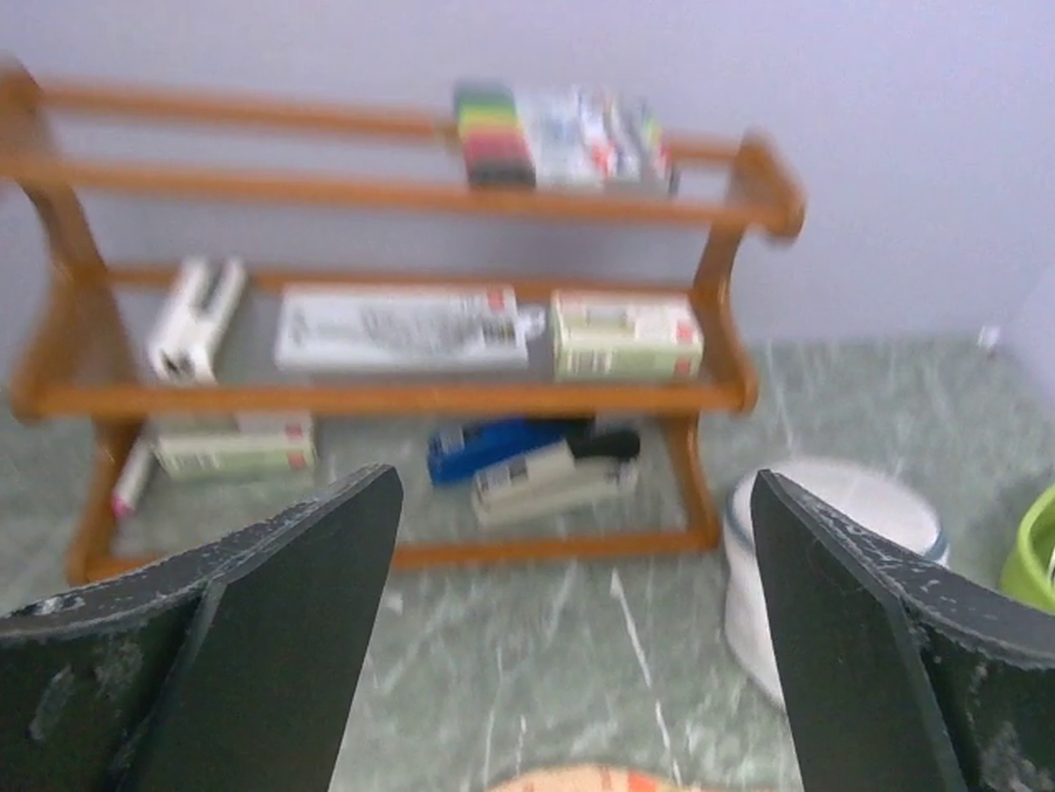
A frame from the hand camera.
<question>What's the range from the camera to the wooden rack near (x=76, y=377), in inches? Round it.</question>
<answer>18 in</answer>
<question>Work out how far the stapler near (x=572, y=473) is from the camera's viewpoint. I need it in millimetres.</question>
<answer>603 mm</answer>
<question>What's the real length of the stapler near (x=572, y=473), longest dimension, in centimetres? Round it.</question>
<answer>15 cm</answer>
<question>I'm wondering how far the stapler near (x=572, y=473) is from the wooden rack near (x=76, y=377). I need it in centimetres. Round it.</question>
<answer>35 cm</answer>
